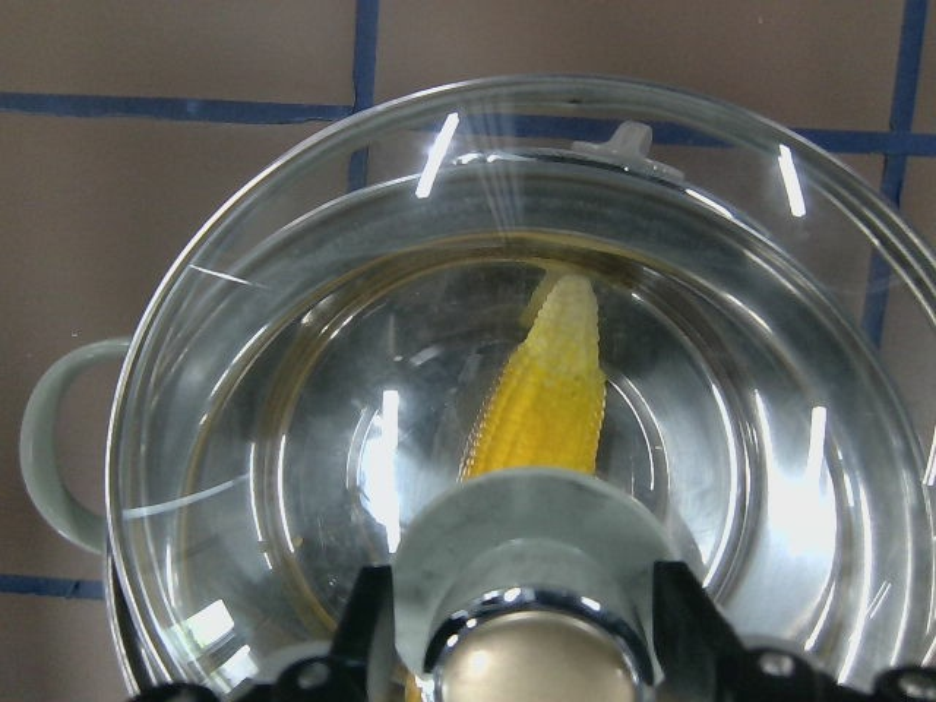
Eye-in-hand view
Counting only the direction the gripper points, the lid is ahead of the jaw tips by 9.8 centimeters.
Measured along the approach axis, the fingertips are short of the corn at (x=541, y=417) by 7.7 centimeters.
To line the gripper up with the lid, it needs to move 6.7 centimeters to the left.
Centering the tool tip on the corn at (x=541, y=417) calls for a sideways translation of 1.2 centimeters to the right.
The up/down offset of the corn at (x=541, y=417) from the tool axis, in the end effector's frame, is 2.9 centimeters up.
